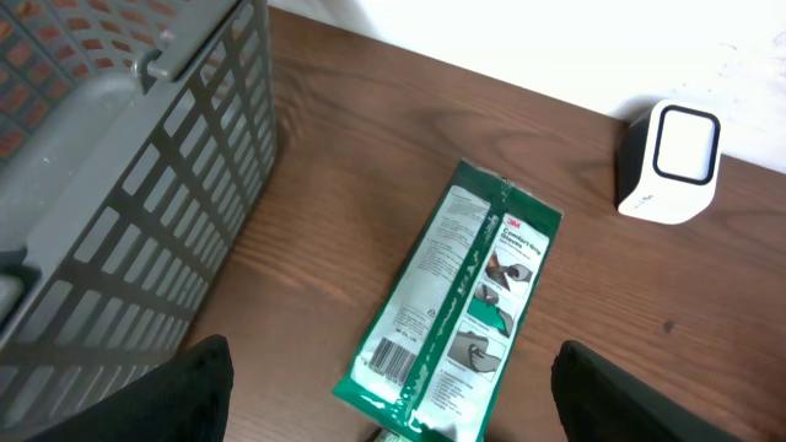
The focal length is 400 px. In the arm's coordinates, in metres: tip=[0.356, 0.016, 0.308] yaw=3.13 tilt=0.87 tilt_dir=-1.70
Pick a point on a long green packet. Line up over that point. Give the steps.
Long green packet: at (421, 379)
Spot straight below the gripper: (349, 382)
Gap right in the picture ≈ 0.066 m
Gap up in the picture ≈ 0.003 m
Picture right, in the arm's axes = (cos(yaw), sin(yaw)) = (cos(3.13), sin(3.13)) = (-1.000, 0.012)
Picture up, in the arm's axes = (-sin(yaw), cos(yaw)) = (-0.012, -1.000)
Move = gap right · picture right + gap up · picture up = 0.066 · (-1.000, 0.012) + 0.003 · (-0.012, -1.000) = (-0.066, -0.002) m
Goal = tip + move = (0.356, 0.016) + (-0.066, -0.002) = (0.290, 0.014) m
Distance to move = √((-0.066)² + (-0.002)²) = 0.066 m
Already lined up (within 0.02 m)? 0.066 ≥ 0.02, so no
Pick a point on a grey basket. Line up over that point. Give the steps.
Grey basket: at (129, 240)
Spot straight below the gripper: (349, 382)
Gap right in the picture ≈ -0.121 m
Gap up in the picture ≈ 0.062 m
Picture right, in the arm's axes = (cos(yaw), sin(yaw)) = (cos(3.13), sin(3.13)) = (-1.000, 0.012)
Picture up, in the arm's axes = (-sin(yaw), cos(yaw)) = (-0.012, -1.000)
Move = gap right · picture right + gap up · picture up = -0.121 · (-1.000, 0.012) + 0.062 · (-0.012, -1.000) = (0.120, -0.063) m
Goal = tip + move = (0.356, 0.016) + (0.120, -0.063) = (0.476, -0.047) m
Distance to move = √(0.120² + (-0.063)²) = 0.136 m
Already lined up (within 0.02 m)? 0.136 ≥ 0.02, so no
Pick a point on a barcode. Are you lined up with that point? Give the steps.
Barcode: at (391, 362)
Spot straight below the gripper: (349, 382)
Gap right in the picture ≈ 0.037 m
Gap up in the picture ≈ 0.017 m
Picture right, in the arm's axes = (cos(yaw), sin(yaw)) = (cos(3.13), sin(3.13)) = (-1.000, 0.012)
Picture up, in the arm's axes = (-sin(yaw), cos(yaw)) = (-0.012, -1.000)
Move = gap right · picture right + gap up · picture up = 0.037 · (-1.000, 0.012) + 0.017 · (-0.012, -1.000) = (-0.037, -0.017) m
Goal = tip + move = (0.356, 0.016) + (-0.037, -0.017) = (0.319, -0.001) m
Distance to move = √((-0.037)² + (-0.017)²) = 0.041 m
Lined up (within 0.02 m)? 0.041 ≥ 0.02, so no
